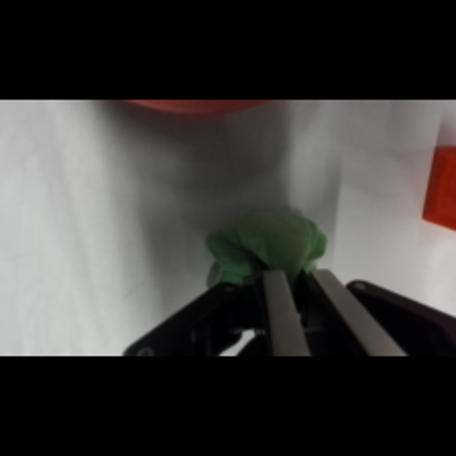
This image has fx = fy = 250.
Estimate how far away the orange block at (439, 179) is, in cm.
17.9
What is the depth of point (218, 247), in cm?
15.2
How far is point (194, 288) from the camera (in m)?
0.194
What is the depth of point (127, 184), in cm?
16.6
